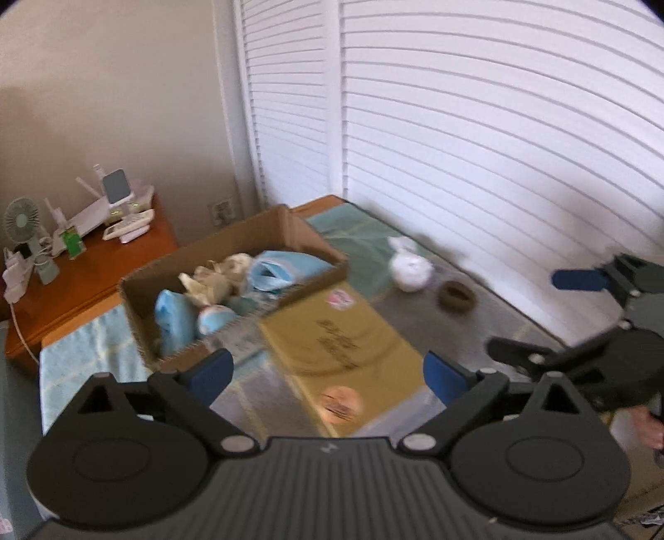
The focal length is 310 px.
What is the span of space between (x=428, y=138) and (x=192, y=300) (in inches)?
13.28

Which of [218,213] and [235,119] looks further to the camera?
[218,213]

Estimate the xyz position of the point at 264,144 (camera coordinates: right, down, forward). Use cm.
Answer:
(-18.7, -39.1, 82.3)

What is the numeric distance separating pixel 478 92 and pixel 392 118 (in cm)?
14.1

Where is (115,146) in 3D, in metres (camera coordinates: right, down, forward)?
(-0.595, -0.371, 0.652)

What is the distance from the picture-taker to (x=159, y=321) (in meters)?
0.278

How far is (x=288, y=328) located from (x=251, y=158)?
818mm

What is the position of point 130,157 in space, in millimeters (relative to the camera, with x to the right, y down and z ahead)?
(-566, -348, 701)

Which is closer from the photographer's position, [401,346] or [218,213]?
[401,346]

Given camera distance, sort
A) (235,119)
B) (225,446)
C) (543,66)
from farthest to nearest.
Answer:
1. (235,119)
2. (543,66)
3. (225,446)

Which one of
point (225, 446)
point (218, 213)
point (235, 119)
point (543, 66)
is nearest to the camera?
point (225, 446)

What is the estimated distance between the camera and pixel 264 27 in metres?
0.546

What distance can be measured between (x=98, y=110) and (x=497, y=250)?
37.36 inches

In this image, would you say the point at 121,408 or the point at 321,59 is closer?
the point at 121,408

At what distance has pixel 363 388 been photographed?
0.214 meters

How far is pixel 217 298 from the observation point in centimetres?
31.0

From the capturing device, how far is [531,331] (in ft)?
1.001

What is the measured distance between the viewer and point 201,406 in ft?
0.240

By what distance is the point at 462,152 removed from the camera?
31.9cm

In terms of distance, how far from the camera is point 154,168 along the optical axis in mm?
767

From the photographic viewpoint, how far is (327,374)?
0.224m

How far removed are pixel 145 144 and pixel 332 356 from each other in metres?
0.836

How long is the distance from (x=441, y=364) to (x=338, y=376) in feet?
0.390
